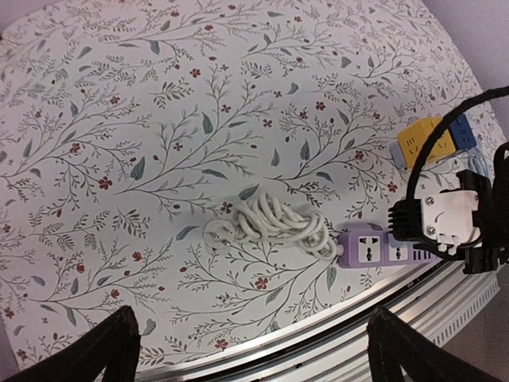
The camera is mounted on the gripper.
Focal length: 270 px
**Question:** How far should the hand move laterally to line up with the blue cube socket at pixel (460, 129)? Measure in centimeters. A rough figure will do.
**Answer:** For the blue cube socket at pixel (460, 129): 32 cm to the right.

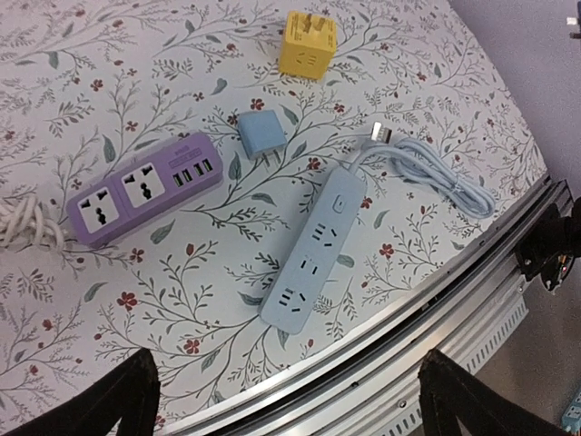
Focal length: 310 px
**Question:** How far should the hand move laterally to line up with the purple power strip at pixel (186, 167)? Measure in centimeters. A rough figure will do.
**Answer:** For the purple power strip at pixel (186, 167): 10 cm to the left.

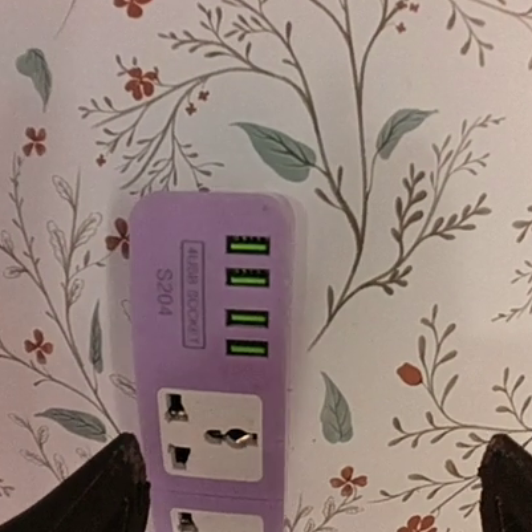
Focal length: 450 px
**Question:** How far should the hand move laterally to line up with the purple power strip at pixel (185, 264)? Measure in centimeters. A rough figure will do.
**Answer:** For the purple power strip at pixel (185, 264): 4 cm to the left.

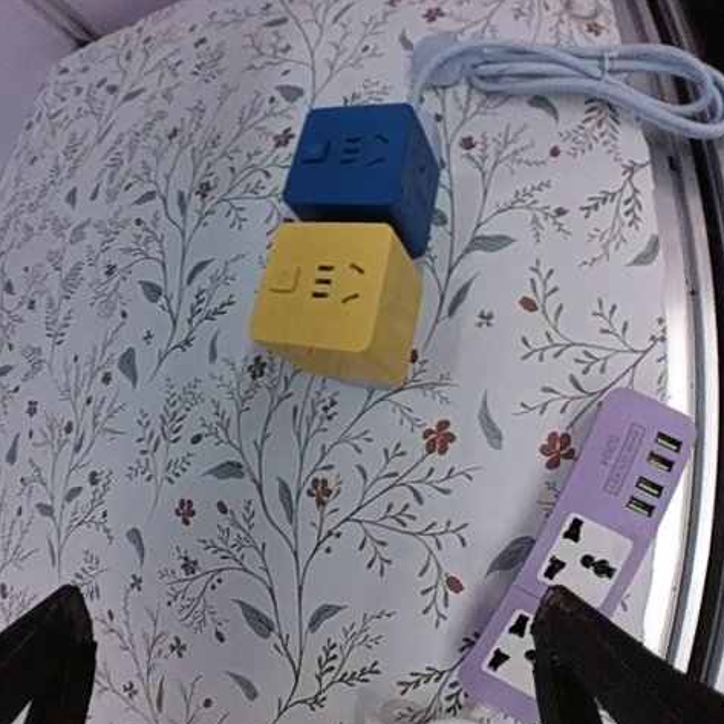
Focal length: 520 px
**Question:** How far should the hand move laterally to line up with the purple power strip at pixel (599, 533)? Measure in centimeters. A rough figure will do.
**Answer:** For the purple power strip at pixel (599, 533): 13 cm to the right.

